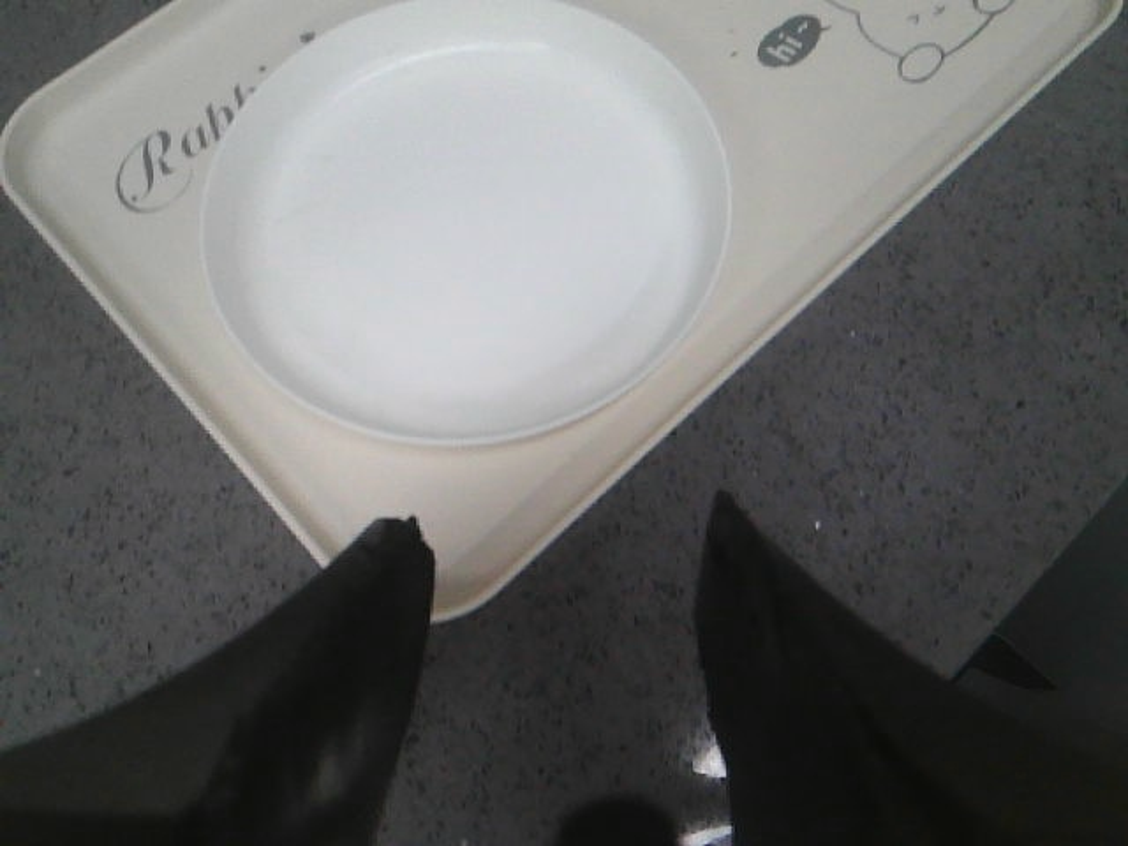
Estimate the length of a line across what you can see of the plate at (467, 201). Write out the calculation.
Real span ≈ 18.2 cm
Edges: (203, 222), (728, 222)
Span in the image = 728 − 203 = 525 px
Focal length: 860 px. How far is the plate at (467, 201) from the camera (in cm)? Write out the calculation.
Depth = focal length × real span / span in the image = 860 × 18.2 / 525 = 29.8 cm
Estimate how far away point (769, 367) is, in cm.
29.7
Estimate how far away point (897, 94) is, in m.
0.332
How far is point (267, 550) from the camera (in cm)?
28.2
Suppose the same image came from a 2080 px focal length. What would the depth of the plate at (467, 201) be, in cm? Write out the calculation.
Depth = focal length × real span / span in the image = 2080 × 18.2 / 525 = 72.1 cm
